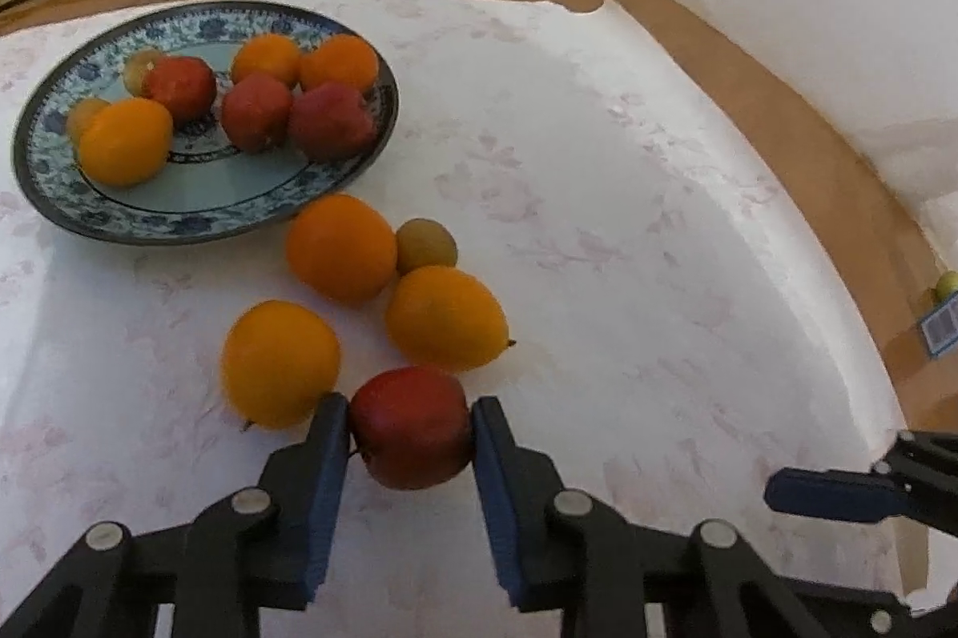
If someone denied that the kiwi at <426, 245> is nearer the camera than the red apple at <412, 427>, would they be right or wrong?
Right.
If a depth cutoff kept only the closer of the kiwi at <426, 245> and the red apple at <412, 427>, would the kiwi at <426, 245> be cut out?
Yes.
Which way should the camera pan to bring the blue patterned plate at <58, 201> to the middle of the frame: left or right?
Left.
